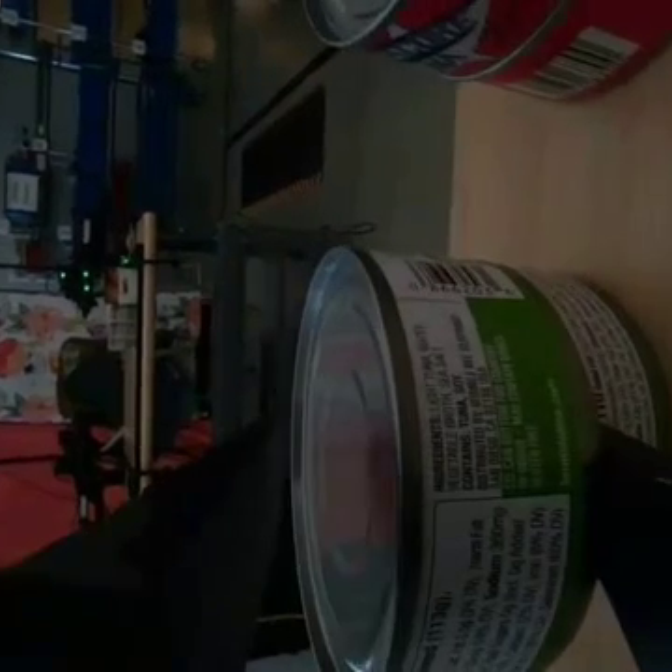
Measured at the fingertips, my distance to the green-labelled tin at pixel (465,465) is 2.0 cm.
